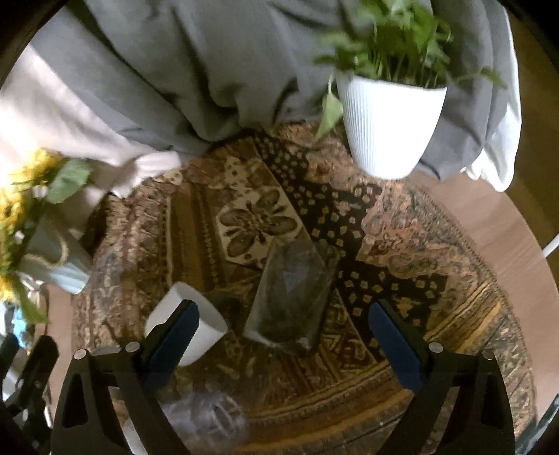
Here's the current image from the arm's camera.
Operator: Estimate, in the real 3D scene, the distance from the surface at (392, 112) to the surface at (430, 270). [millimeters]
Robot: ~174 mm
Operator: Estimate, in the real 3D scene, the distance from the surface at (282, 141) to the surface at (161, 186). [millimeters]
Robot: ~238 mm
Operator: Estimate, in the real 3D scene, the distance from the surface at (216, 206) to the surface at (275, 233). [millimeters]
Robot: ~110 mm
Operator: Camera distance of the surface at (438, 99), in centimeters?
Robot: It's roughly 14.6 cm from the lens.
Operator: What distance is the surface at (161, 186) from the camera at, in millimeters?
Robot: It's roughly 350 mm from the lens.
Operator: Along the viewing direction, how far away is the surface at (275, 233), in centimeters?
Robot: The surface at (275, 233) sits about 26.2 cm away.
